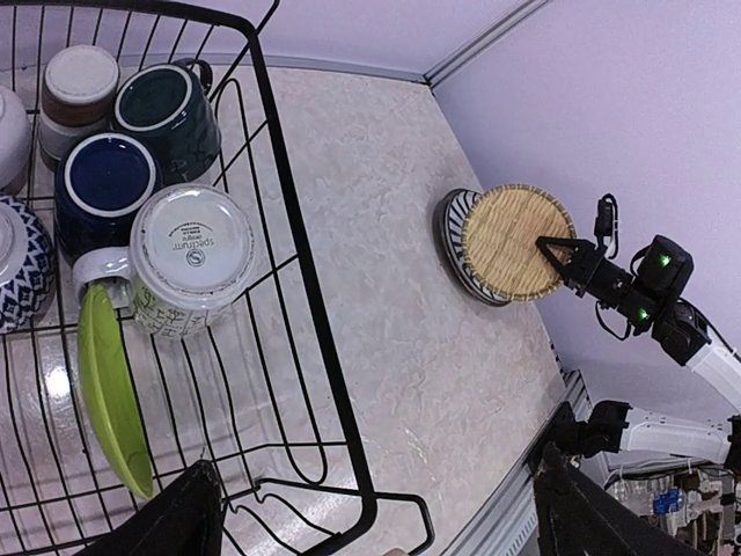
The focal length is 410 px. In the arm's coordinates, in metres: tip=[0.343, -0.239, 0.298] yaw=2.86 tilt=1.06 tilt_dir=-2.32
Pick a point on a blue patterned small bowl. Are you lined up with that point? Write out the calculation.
Blue patterned small bowl: pixel (27, 251)
Where the gripper would land, going straight down: (166, 454)
Error right in the image: about -0.143 m
Error up in the image: about 0.122 m
Image right, in the arm's axes = (cos(yaw), sin(yaw)) = (cos(2.86), sin(2.86)) = (-0.961, 0.278)
Image up, in the arm's axes = (-sin(yaw), cos(yaw)) = (-0.278, -0.961)
Move = error right * image right + error up * image up = -0.143 * (-0.961, 0.278) + 0.122 * (-0.278, -0.961) = (0.104, -0.157) m
Goal = tip + move = (0.343, -0.239) + (0.104, -0.157) = (0.447, -0.396) m
Length of the move = sqrt(0.104^2 + (-0.157)^2) = 0.188 m
Lined up (within 0.02 m)? 0.188 >= 0.02, so no
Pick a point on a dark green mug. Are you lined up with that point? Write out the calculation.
Dark green mug: pixel (163, 109)
Where the gripper would land, going straight down: (166, 454)
Error right in the image: about -0.075 m
Error up in the image: about 0.247 m
Image right, in the arm's axes = (cos(yaw), sin(yaw)) = (cos(2.86), sin(2.86)) = (-0.961, 0.278)
Image up, in the arm's axes = (-sin(yaw), cos(yaw)) = (-0.278, -0.961)
Move = error right * image right + error up * image up = -0.075 * (-0.961, 0.278) + 0.247 * (-0.278, -0.961) = (0.003, -0.258) m
Goal = tip + move = (0.343, -0.239) + (0.003, -0.258) = (0.346, -0.497) m
Length of the move = sqrt(0.003^2 + (-0.258)^2) = 0.258 m
Lined up (within 0.02 m)? 0.258 >= 0.02, so no
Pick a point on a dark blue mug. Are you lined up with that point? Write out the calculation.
Dark blue mug: pixel (109, 174)
Where the gripper would land, going straight down: (166, 454)
Error right in the image: about -0.095 m
Error up in the image: about 0.179 m
Image right, in the arm's axes = (cos(yaw), sin(yaw)) = (cos(2.86), sin(2.86)) = (-0.961, 0.278)
Image up, in the arm's axes = (-sin(yaw), cos(yaw)) = (-0.278, -0.961)
Move = error right * image right + error up * image up = -0.095 * (-0.961, 0.278) + 0.179 * (-0.278, -0.961) = (0.042, -0.198) m
Goal = tip + move = (0.343, -0.239) + (0.042, -0.198) = (0.385, -0.437) m
Length of the move = sqrt(0.042^2 + (-0.198)^2) = 0.202 m
Lined up (within 0.02 m)? 0.202 >= 0.02, so no
